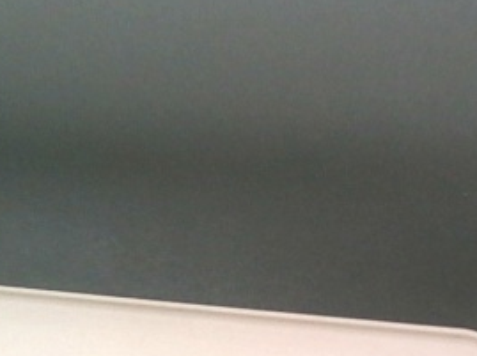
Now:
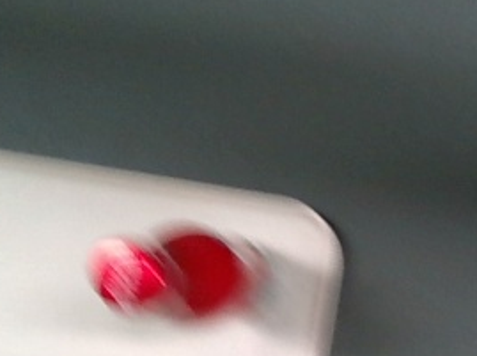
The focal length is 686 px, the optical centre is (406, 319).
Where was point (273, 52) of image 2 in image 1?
[437, 158]
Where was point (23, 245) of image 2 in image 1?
out of view
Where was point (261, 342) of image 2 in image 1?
out of view
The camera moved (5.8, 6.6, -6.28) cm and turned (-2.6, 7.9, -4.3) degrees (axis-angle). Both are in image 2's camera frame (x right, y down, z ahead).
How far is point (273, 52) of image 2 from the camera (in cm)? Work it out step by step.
Same point in image 1: (437, 158)
Lens distortion: small
With the camera's turn undone = (437, 158) rotated by (2.6, -7.9, 4.3) degrees = (355, 124)
Shift in x = 355 − 273 = 82 px
Pixels from centre = 355 − 406 = -51 px
Depth = (focal length × move right − pixels from centre × move ahead) ÷ shift = (686 × 5.8 − (-51) × (-6.28)) ÷ 82 = (3978.8 − 320.28) ÷ 82 = 3658.52 ÷ 82 = 44.6 cm
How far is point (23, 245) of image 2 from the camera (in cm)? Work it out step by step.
Same point in image 1: out of view, so can't triangulate
Depth by eye ≈ 44.3 cm
